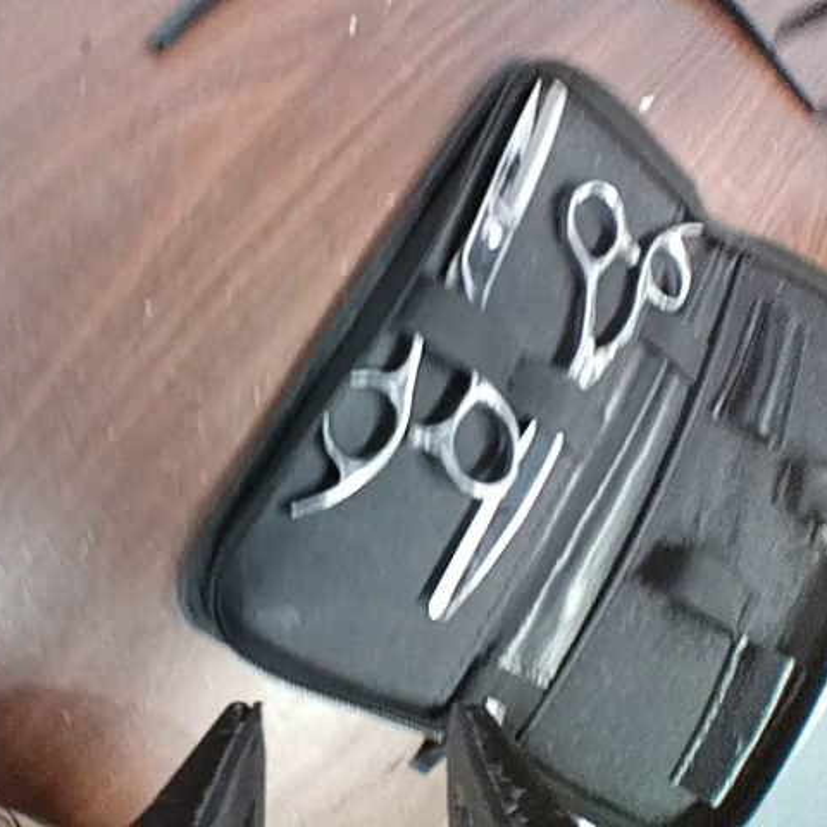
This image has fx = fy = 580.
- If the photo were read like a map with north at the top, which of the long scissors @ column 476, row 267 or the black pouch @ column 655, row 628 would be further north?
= the long scissors
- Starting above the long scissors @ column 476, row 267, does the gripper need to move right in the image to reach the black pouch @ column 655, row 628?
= yes
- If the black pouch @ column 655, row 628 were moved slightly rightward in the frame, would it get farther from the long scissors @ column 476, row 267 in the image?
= yes
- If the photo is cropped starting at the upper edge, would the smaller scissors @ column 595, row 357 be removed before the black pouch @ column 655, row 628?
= yes
